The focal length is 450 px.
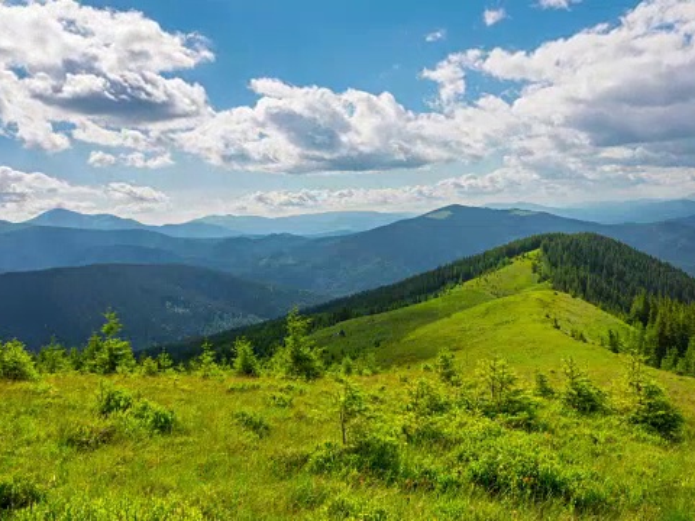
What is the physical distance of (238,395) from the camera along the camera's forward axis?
21.9 m

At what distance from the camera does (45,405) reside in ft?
52.0

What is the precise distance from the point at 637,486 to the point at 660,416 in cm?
996

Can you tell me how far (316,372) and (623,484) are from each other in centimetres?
3175

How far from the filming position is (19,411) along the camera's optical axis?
580 inches

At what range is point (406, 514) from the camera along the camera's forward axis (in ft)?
25.3

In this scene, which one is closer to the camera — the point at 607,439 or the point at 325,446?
the point at 325,446

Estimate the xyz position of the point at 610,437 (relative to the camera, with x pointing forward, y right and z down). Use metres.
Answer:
(16.75, 10.11, 6.85)

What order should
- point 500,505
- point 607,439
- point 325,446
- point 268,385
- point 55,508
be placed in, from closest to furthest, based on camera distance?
point 55,508, point 500,505, point 325,446, point 607,439, point 268,385

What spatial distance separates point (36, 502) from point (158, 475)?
2295 mm

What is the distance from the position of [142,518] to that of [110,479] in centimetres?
326

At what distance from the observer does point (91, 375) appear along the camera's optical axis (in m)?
28.1

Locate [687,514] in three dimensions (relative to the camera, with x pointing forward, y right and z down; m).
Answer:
(10.35, 8.15, 6.12)

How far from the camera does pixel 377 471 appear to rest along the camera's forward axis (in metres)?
10.6

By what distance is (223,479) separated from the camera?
960cm

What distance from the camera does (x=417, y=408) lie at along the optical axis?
16.8 meters

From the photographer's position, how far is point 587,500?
9.94m

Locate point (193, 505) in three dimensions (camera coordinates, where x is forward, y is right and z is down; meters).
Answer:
(7.65, -2.56, 4.13)

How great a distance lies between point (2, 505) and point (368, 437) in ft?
24.7

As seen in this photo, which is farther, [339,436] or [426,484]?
[339,436]

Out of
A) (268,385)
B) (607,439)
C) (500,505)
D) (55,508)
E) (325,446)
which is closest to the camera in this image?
(55,508)

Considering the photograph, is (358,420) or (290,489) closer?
(290,489)

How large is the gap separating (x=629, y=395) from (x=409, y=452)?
46.4 feet
